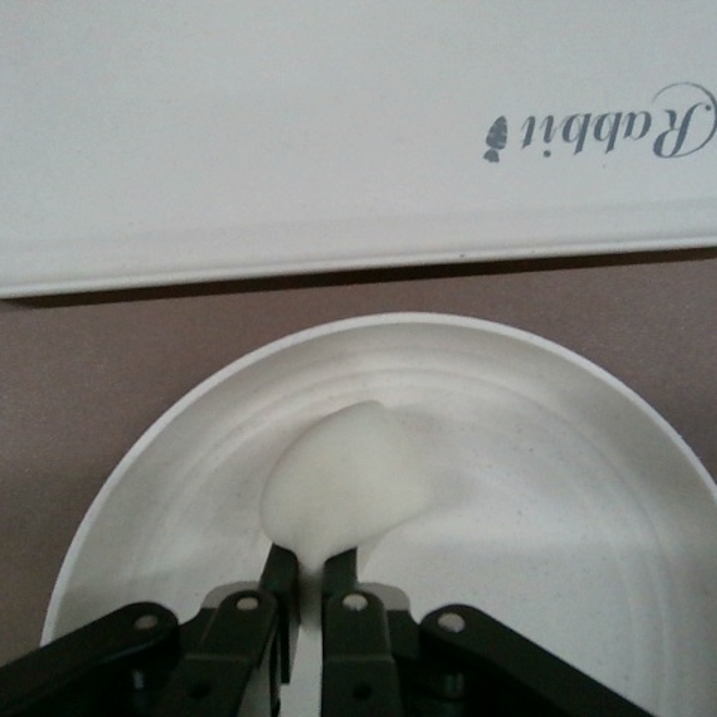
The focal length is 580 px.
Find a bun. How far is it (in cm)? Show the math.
Location: (342, 489)
Endpoints: (263, 531), (414, 440)
Size in pixels = sqrt((414 - 263)**2 + (531 - 440)**2) = 176 px
Physical size ~ 5.0 cm
Distance = focal length * physical size / size in pixels = 580 * 5.0 / 176 = 16.5 cm
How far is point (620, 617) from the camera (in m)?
0.17
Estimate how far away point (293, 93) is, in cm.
19.0
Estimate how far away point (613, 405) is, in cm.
16.2
